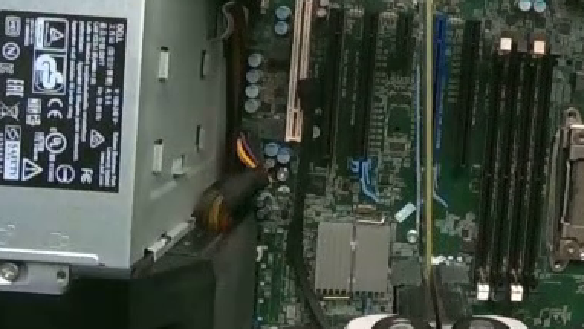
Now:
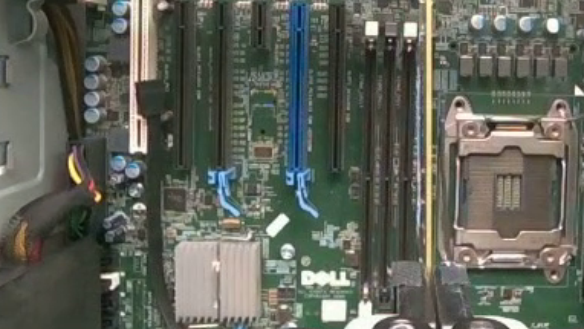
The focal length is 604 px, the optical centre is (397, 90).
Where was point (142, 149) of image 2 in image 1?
[297, 138]
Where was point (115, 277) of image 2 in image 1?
[260, 250]
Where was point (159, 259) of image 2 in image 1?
[300, 236]
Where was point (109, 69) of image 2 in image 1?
[265, 66]
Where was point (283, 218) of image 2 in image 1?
[410, 206]
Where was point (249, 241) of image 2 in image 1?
[382, 224]
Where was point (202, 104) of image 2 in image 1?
[346, 101]
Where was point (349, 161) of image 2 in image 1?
[472, 159]
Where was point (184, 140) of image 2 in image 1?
[332, 132]
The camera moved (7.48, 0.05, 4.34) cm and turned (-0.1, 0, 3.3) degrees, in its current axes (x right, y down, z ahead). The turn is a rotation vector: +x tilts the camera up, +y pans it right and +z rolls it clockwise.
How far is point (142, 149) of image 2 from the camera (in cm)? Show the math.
Same point in image 1: (297, 138)
Lens distortion: small
With the camera's turn undone = (297, 138) rotated by (0.1, 0, -3.3) degrees = (300, 143)
Shift in x = 300 - 142 = 158 px
Pixels from centre = 300 - 397 = -97 px
Depth = (focal length * move right - pixels from centre * move ahead) / shift = (604 * 7.48 - (-97) * 4.34) / 158 = (4517.92 - (-420.98)) / 158 = 4938.9 / 158 = 31.3 cm
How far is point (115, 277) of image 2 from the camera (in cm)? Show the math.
Same point in image 1: (260, 250)
Lens distortion: small
With the camera's turn undone = (260, 250) rotated by (0.1, 0, -3.3) degrees = (269, 256)
Shift in x = 269 - 115 = 154 px
Pixels from centre = 269 - 397 = -128 px
Depth = (focal length * move right - pixels from centre * move ahead) / shift = (604 * 7.48 - (-128) * 4.34) / 154 = (4517.92 - (-555.52)) / 154 = 5073.44 / 154 = 32.9 cm
